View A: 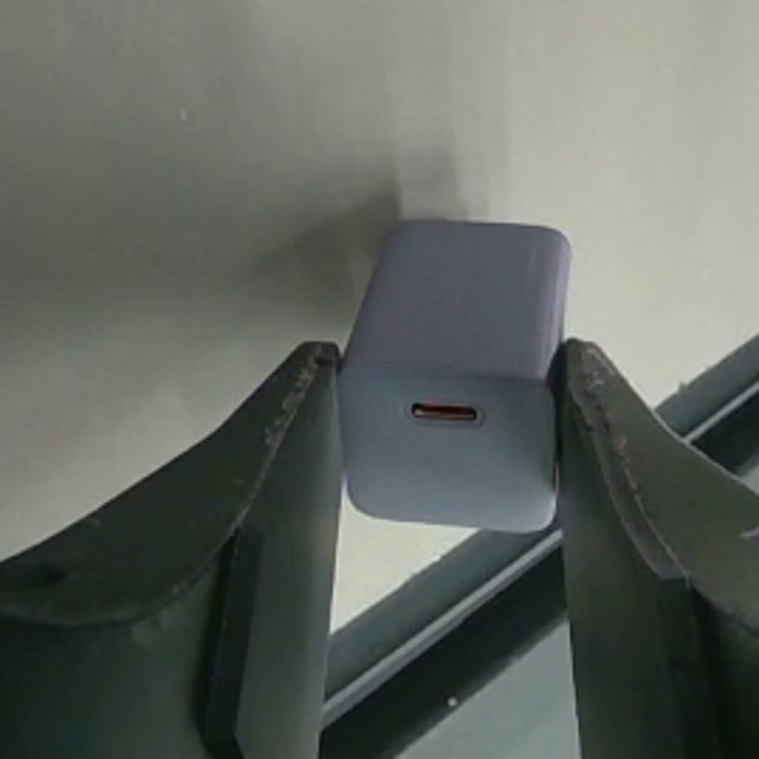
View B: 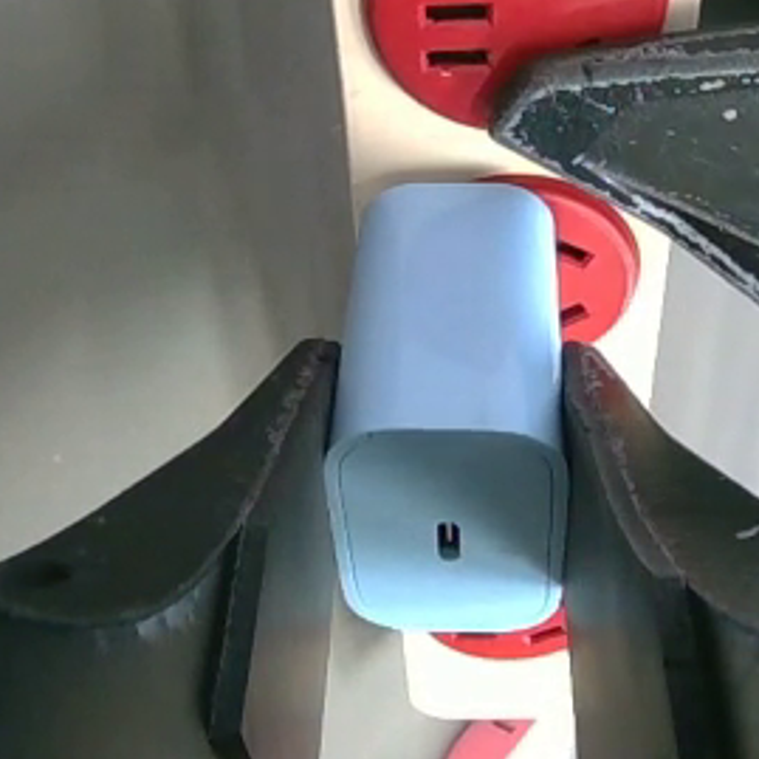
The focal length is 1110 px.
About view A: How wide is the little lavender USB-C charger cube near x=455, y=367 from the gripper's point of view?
~2.6 cm.
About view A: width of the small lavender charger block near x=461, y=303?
~2.6 cm.
